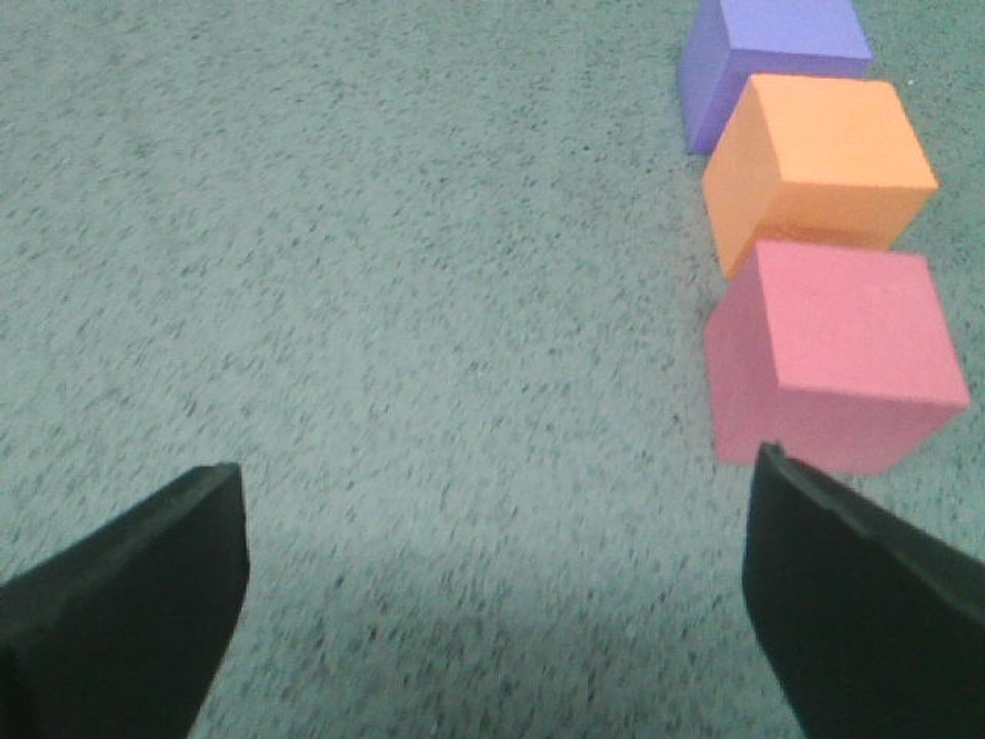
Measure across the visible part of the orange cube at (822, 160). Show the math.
Real size ≈ 8.9 cm
Opposite edges: (702, 183), (920, 143)
Size in the image = sqrt((920 - 702)^2 + (183 - 143)^2) = 222 px
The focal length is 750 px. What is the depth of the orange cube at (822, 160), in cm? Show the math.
Distance = focal length * real size / size in the image = 750 * 8.9 / 222 = 30.1 cm
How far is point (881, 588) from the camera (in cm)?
7.8
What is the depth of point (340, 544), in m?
0.250
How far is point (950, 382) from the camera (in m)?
0.235
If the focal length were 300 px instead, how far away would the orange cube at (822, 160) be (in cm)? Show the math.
Distance = focal length * real size / size in the image = 300 * 8.9 / 222 = 12.0 cm
